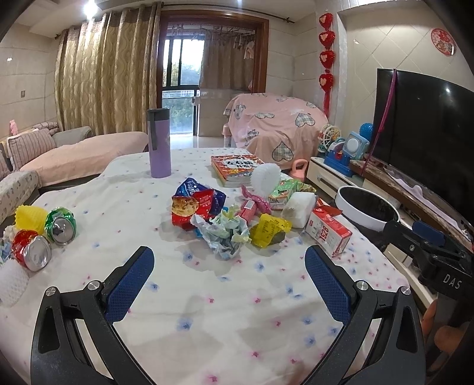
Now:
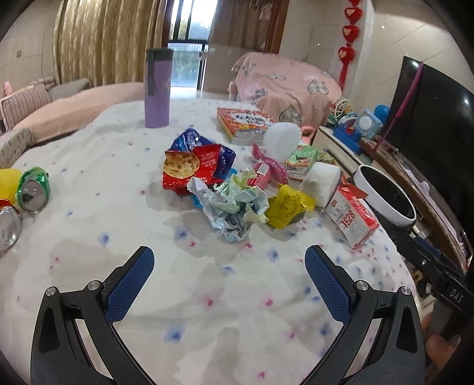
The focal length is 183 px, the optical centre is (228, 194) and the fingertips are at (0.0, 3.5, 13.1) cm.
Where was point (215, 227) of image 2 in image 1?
[212, 247]
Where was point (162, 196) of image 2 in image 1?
[172, 231]
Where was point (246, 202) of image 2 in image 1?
[233, 228]
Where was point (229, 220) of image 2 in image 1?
[224, 244]
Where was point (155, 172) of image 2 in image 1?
[165, 214]
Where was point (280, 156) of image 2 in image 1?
[264, 192]
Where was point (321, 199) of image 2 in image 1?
[298, 221]
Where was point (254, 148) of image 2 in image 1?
[243, 189]
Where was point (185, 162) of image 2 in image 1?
[187, 204]
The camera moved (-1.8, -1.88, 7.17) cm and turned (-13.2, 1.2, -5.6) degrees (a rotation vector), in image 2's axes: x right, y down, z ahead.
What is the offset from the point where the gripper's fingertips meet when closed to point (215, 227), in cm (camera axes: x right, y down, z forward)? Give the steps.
In image 1: (212, 247)
Lens distortion: small
With the camera's turn undone = (212, 247) rotated by (13.2, -1.2, 5.6) degrees = (206, 202)
Shift in y = 202 - 227 = -25 px
Pixels from centre = 202 - 194 = 8 px
Depth = (focal length * move down - pixels from centre * move ahead) / shift = (183 * (-1.88) - 8 * 7.17) / (-25) = (-344.04 - 57.36) / (-25) = -401.4 / (-25) = 16.1 cm
Right of the camera = (x - centre x) * depth / focal length = (215 - 228) * 16.1 / 183 = -1.1 cm
Down from the camera = (y - centre y) * depth / focal length = (227 - 194) * 16.1 / 183 = 2.9 cm
From the fingertips = (right, down, depth) - fingertips = (-1.1, 2.9, 16.1) - (0.0, 3.5, 13.1) = (-1.1, -0.6, 3.0) cm
If I closed now, would that point be between the fingertips? no
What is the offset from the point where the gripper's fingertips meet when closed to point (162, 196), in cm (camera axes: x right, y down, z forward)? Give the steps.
In image 1: (172, 231)
Lens distortion: too large to triangulate
Depth: about 23.2 cm
Right of the camera: about -8.7 cm
Down from the camera: about 0.2 cm
From the fingertips = (right, down, depth) - fingertips = (-8.7, 0.2, 23.2) - (0.0, 3.5, 13.1) = (-8.7, -3.3, 10.1) cm
If I closed now, would that point be between the fingertips? no
